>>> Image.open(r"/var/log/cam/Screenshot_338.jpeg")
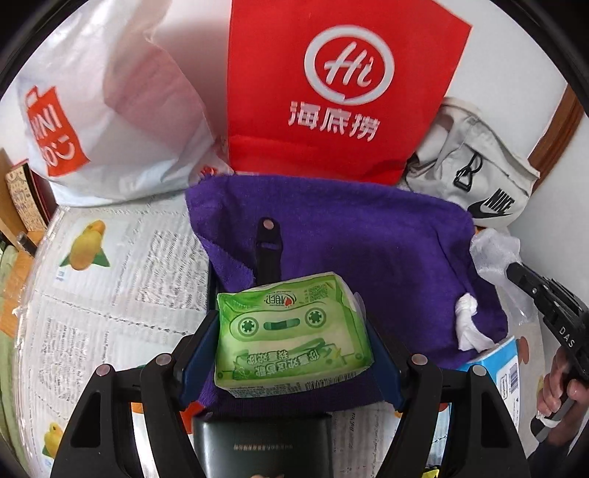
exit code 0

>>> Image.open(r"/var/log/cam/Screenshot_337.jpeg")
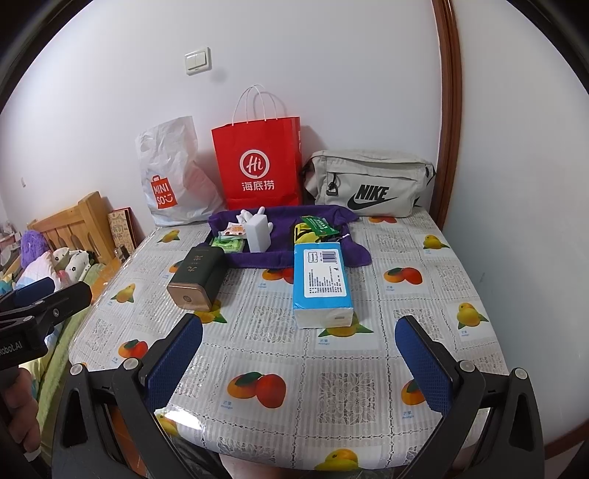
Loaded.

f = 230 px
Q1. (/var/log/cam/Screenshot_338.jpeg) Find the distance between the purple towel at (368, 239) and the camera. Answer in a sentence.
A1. The purple towel at (368, 239) appears at a camera distance of 241 mm.

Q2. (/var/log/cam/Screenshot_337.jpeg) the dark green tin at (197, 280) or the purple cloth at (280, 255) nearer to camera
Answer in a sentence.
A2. Between the dark green tin at (197, 280) and the purple cloth at (280, 255), the one more in the foreground is the dark green tin.

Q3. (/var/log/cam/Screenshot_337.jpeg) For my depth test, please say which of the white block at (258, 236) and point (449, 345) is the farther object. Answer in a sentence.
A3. Of the white block at (258, 236) and point (449, 345), the more distant from the viewpoint is the white block at (258, 236).

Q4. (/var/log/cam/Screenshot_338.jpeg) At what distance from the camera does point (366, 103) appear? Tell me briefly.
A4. From the lens, point (366, 103) is about 181 mm away.

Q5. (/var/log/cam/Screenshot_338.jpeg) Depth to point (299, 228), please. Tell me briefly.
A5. Looking through the camera, point (299, 228) is about 230 mm away.

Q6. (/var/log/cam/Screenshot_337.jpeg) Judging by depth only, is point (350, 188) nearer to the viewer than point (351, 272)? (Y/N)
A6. N

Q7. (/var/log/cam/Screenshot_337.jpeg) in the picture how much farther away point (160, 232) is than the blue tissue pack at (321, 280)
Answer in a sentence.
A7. Along the optical axis, point (160, 232) is offset behind the blue tissue pack at (321, 280) by 275 mm.

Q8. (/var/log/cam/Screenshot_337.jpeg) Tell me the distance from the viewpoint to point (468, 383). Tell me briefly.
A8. The range from the camera to point (468, 383) is 52 mm.

